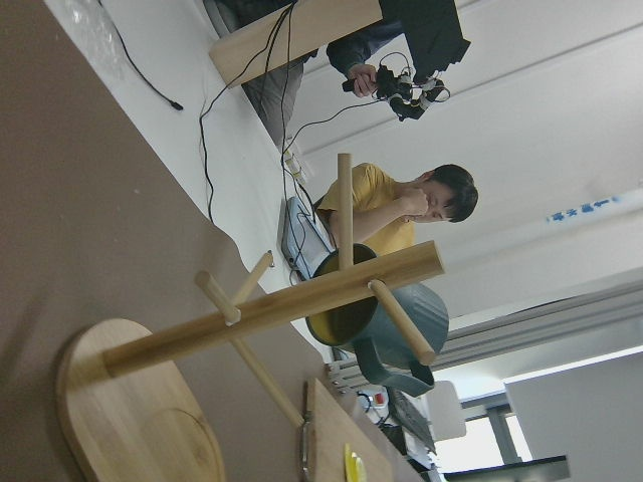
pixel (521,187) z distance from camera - 280.4 centimeters
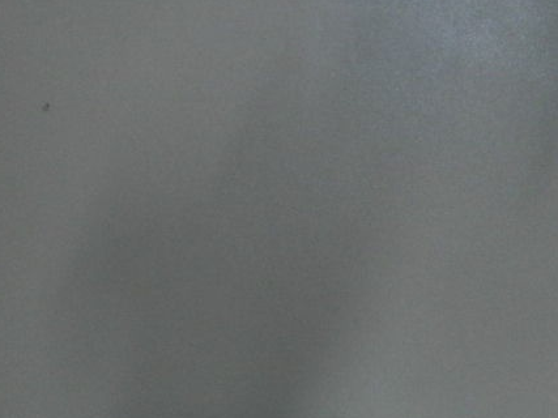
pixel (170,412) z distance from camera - 27.9 centimeters
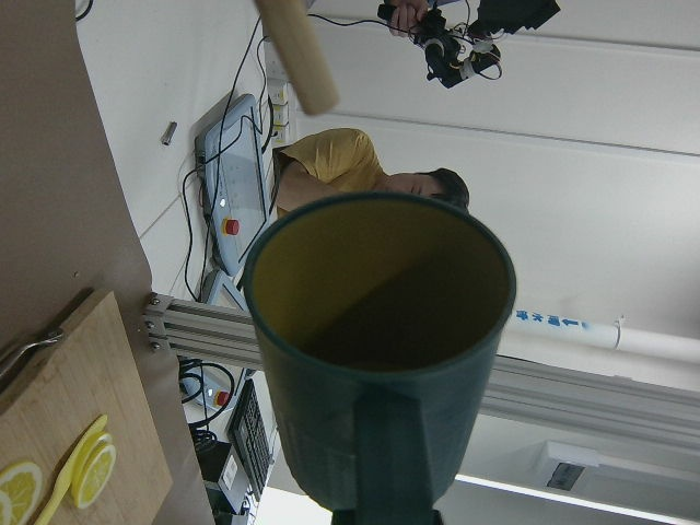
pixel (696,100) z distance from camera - 208.1 centimeters
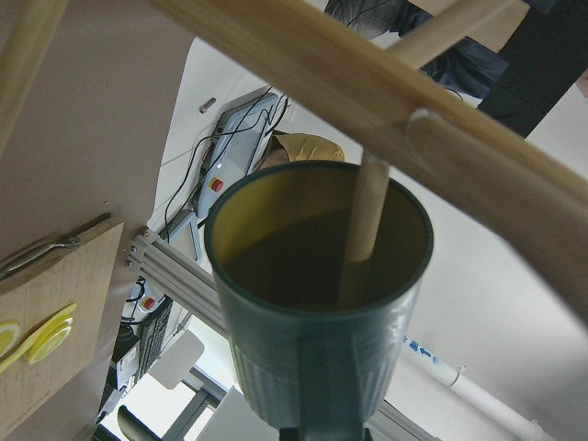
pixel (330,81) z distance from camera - 12.2 centimeters
